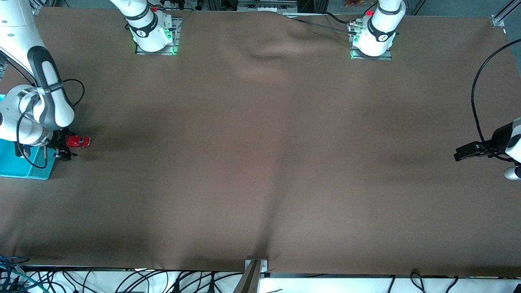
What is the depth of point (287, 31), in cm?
125.2
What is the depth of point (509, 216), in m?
1.023
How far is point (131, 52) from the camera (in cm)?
125.1
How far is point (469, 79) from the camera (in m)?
1.213
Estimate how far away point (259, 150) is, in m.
1.103
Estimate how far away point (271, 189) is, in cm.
105.0
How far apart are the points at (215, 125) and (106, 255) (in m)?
0.636
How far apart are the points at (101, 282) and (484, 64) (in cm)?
186.2
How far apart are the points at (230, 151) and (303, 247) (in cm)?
46.8
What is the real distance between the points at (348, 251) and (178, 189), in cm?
68.9
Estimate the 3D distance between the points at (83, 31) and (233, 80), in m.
0.791
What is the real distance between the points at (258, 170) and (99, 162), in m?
0.650
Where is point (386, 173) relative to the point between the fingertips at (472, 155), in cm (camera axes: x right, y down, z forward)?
-7.9, 8.5, 33.7
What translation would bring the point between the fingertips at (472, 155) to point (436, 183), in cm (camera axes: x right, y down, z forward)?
11.7, 12.3, 32.6
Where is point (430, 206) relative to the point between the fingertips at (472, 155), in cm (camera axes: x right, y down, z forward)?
7.6, 20.6, 29.7
